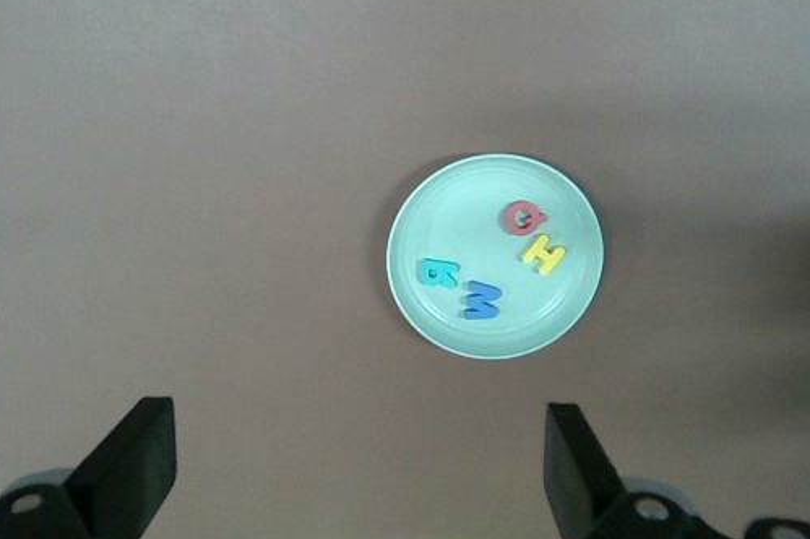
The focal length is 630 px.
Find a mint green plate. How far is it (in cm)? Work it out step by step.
Position in the image: (466, 280)
Edges: (387, 256), (603, 256)
Apparent span = 603 − 387 = 216 px
Actual span ≈ 20.0 cm
Distance = focal length × actual span / apparent span = 630 × 20.0 / 216 = 58.3 cm
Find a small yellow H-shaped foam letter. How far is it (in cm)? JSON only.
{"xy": [538, 250], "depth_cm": 59.5}
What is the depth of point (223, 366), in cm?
63.1
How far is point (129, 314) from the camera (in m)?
0.618
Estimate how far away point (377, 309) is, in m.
0.619
